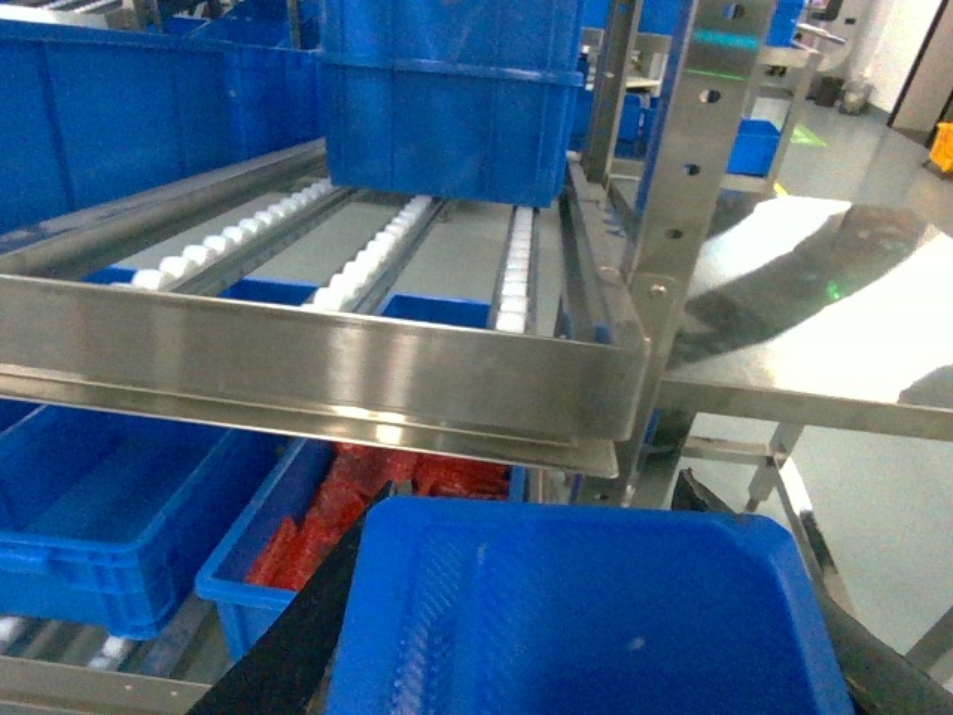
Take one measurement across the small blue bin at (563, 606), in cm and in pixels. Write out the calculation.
Actual size ≈ 4.9 cm
Edges: (347, 606), (818, 606)
Apparent size = 818 - 347 = 471 px
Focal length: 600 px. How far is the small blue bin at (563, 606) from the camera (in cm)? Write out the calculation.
Depth = focal length · actual size / apparent size = 600 · 4.9 / 471 = 6.2 cm
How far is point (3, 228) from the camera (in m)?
0.489
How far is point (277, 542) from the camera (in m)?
0.793
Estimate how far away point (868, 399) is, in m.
0.583
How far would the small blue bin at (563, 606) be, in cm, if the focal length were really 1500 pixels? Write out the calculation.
Depth = focal length · actual size / apparent size = 1500 · 4.9 / 471 = 15.6 cm
